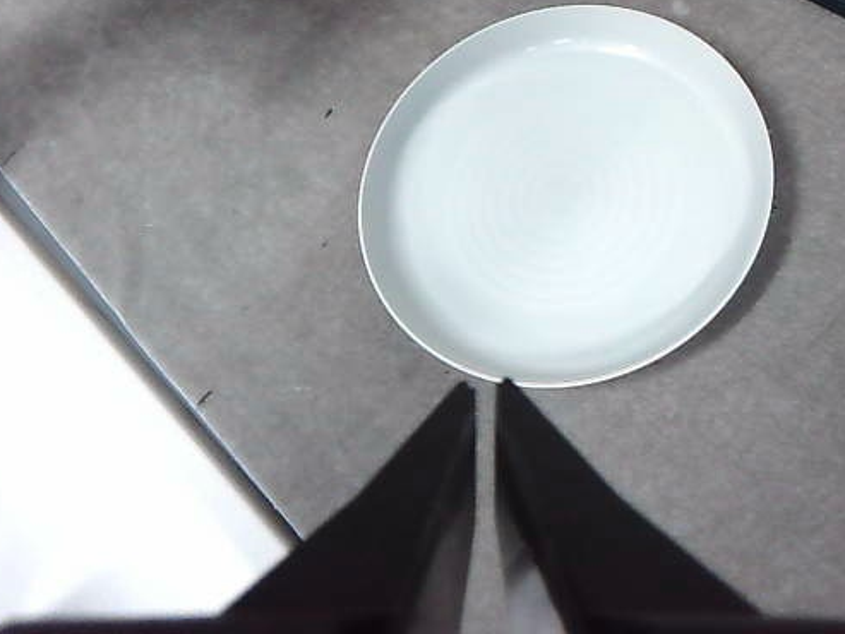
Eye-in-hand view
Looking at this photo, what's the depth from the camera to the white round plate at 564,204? 0.353 m
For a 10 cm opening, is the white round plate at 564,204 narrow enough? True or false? false
